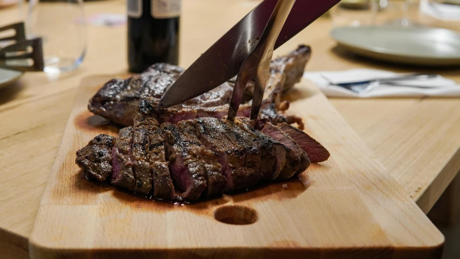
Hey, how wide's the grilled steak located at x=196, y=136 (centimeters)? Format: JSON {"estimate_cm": 9.7}
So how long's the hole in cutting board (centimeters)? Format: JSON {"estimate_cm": 3.1}
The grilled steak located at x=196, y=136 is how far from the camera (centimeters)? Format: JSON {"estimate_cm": 55.0}
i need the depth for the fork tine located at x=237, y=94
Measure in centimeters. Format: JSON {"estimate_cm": 58.3}
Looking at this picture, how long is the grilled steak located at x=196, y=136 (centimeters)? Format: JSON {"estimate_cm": 17.9}
